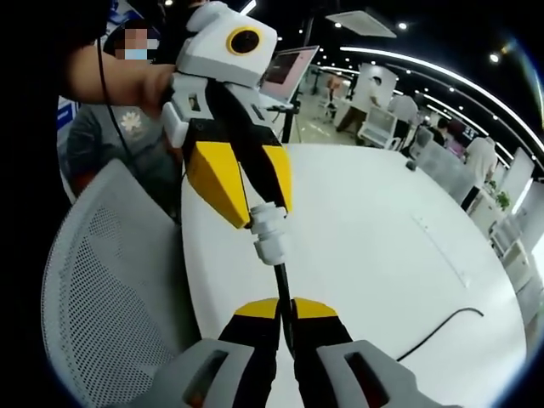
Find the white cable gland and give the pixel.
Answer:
(270,235)

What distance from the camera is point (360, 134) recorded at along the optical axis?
2.194 m

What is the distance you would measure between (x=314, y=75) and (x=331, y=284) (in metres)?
6.148

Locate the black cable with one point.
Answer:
(283, 294)

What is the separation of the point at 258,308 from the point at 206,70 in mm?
171

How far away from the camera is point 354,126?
3.338 m

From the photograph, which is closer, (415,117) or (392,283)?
(392,283)

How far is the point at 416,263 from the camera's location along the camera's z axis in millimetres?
307

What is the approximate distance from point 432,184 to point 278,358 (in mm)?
1050

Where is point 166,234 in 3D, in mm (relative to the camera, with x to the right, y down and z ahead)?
(-196, 40, 266)

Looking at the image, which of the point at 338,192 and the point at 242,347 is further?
the point at 338,192

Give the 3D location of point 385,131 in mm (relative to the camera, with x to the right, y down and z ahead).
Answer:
(1443, -1082, 1964)

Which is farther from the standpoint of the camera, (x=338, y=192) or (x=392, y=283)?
(x=338, y=192)

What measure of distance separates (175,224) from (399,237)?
0.501m

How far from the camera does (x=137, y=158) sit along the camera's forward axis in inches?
17.89

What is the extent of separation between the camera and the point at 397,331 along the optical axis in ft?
0.644

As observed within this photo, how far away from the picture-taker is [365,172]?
1.911 feet

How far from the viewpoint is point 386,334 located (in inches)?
7.67

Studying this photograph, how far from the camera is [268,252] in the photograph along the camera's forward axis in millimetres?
93
